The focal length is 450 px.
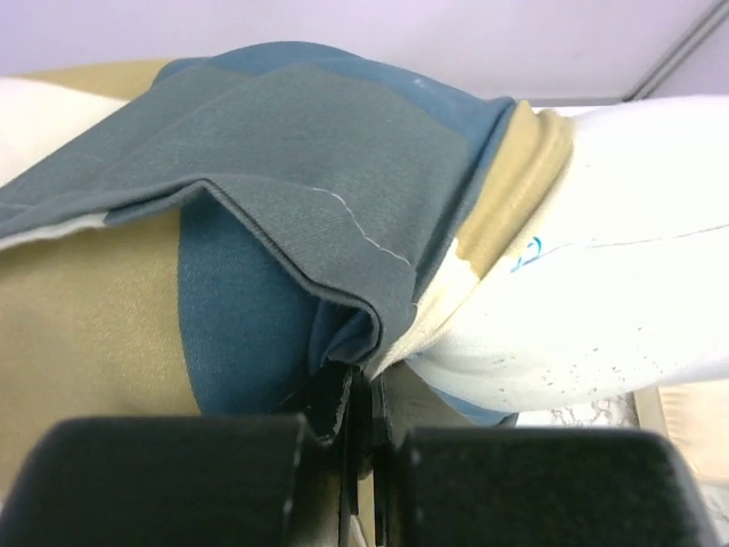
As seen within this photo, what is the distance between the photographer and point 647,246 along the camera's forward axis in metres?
0.126

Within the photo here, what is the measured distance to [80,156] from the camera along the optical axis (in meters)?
0.129

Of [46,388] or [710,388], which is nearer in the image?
[46,388]

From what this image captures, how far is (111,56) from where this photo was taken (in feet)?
1.781

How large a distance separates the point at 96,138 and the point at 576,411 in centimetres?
59.2

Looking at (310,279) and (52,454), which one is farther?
(310,279)

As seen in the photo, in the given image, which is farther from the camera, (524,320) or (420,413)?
(524,320)

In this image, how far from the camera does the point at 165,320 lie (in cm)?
11.7

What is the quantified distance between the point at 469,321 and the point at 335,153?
0.057 m

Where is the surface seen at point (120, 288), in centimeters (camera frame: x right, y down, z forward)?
(-6.7, 0.3, 11.9)

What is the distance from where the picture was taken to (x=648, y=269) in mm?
126

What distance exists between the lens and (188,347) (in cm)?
11.7

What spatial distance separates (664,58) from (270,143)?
39.07 inches

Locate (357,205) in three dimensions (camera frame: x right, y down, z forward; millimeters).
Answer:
(-3, -17, 109)

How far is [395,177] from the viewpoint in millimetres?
115

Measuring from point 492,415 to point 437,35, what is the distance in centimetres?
64.5

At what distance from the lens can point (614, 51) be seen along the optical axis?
0.789 m
